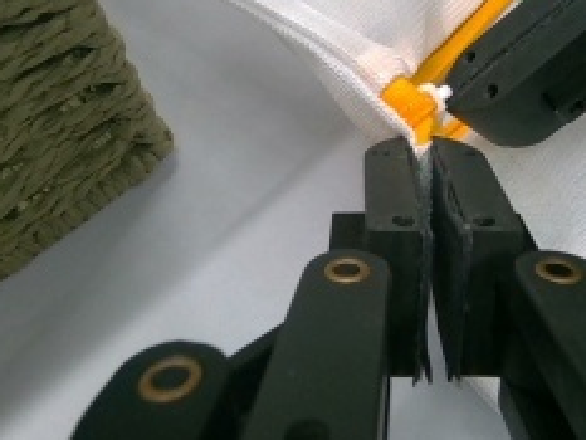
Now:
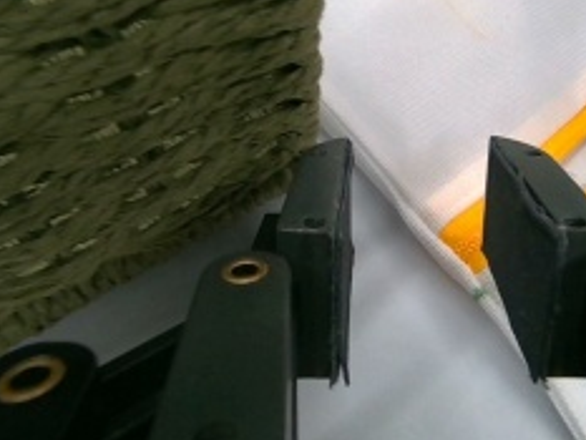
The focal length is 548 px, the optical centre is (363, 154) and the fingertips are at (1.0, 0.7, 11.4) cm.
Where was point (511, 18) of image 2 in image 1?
out of view
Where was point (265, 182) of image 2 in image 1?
[110, 172]
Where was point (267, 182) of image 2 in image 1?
[115, 172]
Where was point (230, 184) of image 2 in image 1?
[65, 181]
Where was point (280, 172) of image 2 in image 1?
[125, 160]
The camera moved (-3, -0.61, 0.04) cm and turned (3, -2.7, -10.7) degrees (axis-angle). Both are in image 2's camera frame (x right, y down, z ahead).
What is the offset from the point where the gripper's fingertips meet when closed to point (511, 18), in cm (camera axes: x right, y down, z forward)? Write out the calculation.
Match in image 1: out of view, so can't triangulate
Depth by eye ≈ 17.8 cm
Right of the camera = (x - centre x) · depth / focal length = (511 - 363) · 17.8 / 548 = 4.8 cm
Down from the camera = (y - centre y) · depth / focal length = (18 - 154) · 17.8 / 548 = -4.4 cm
Offset = (right, down, depth) - fingertips = (4.8, -4.4, 17.8) - (1.0, 0.7, 11.4) = (3.8, -5.1, 6.4) cm
Between the fingers? no
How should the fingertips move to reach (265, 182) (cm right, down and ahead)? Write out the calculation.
Match in image 1: (110, 172)
Lens distortion: small
Without the rotation = (110, 172) rotated by (-3, 2.7, 10.7) degrees = (139, 156)
Disparity in x = 139 - 265 = -126 px
Pixels from centre = 139 - 363 = -224 px
Depth = (focal length · move right - pixels from centre · move ahead) / disparity = (548 · (-3) - (-224) · 0.04) / (-126) = (-1644 - (-8.96)) / (-126) = -1635.04 / (-126) = 13.0 cm
Right of the camera = (x - centre x) · depth / focal length = (265 - 363) · 13.0 / 548 = -2.3 cm
Down from the camera = (y - centre y) · depth / focal length = (182 - 154) · 13.0 / 548 = 0.7 cm
Offset = (right, down, depth) - fingertips = (-2.3, 0.7, 13.0) - (1.0, 0.7, 11.4) = (-3.3, 0.0, 1.6) cm
Between the fingers? no
